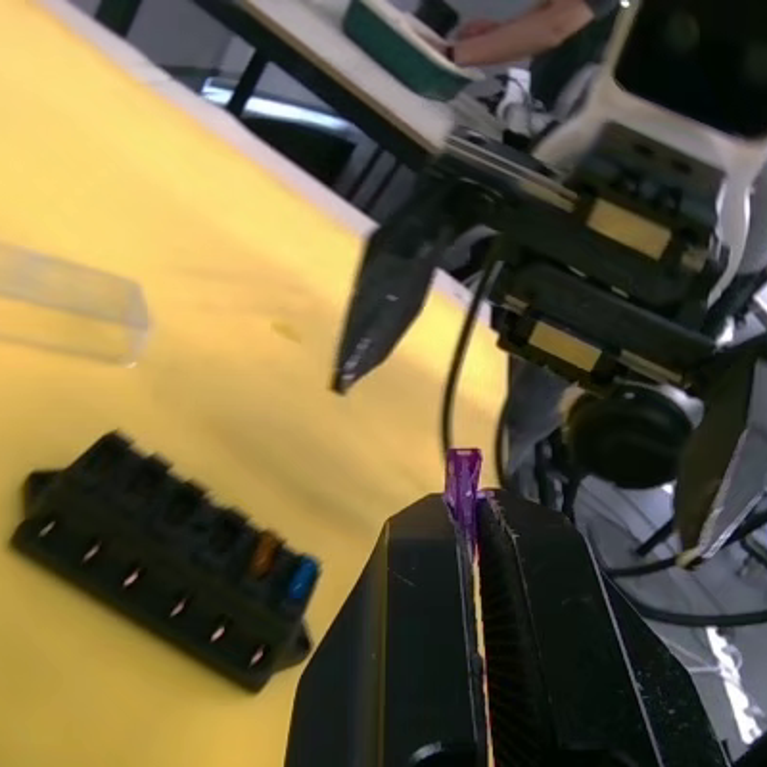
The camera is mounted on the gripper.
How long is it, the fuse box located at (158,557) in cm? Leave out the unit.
10.6

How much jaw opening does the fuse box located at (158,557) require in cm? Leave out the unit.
4.6

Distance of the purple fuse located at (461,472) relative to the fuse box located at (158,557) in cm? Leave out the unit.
15.5

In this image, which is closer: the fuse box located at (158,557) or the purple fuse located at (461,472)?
purple fuse

